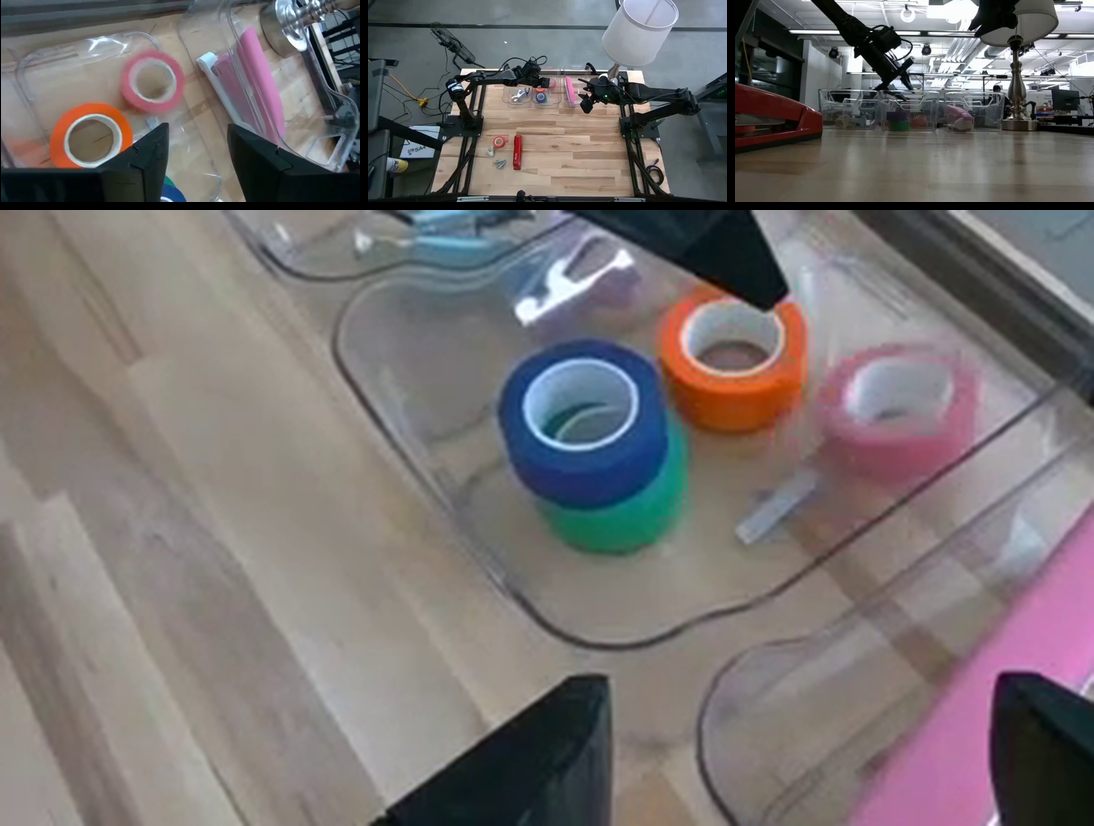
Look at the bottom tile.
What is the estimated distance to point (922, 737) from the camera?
0.301 m

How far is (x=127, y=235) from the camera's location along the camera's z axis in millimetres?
568

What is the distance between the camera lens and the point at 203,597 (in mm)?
444

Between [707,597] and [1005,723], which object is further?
[707,597]

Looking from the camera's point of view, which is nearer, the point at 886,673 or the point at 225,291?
the point at 886,673

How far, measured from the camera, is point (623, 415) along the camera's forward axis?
0.407m

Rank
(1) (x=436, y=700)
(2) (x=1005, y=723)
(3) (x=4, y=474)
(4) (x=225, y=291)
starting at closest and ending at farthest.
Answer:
(2) (x=1005, y=723) < (1) (x=436, y=700) < (3) (x=4, y=474) < (4) (x=225, y=291)

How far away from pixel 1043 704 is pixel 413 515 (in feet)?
1.224

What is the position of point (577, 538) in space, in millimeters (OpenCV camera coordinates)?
(13, 8, 422)

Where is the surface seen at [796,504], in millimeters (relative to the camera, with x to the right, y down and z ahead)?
(100, -5, 424)

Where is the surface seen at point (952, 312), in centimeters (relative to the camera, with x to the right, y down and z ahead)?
(18.1, -9.2, 46.4)

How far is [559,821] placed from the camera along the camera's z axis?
83mm

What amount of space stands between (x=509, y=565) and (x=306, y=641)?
0.081 metres

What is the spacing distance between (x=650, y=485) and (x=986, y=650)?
14.2cm

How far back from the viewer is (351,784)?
393mm

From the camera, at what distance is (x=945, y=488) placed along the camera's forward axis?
0.417 m

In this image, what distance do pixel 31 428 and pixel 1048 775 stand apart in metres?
0.500

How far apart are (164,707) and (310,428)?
0.131 metres

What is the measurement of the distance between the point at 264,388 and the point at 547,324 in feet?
0.416

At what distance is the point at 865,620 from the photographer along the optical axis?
39.3 centimetres

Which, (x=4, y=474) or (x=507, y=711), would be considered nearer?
(x=507, y=711)

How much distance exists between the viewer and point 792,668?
38.8 cm

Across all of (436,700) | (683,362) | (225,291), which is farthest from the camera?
(225,291)
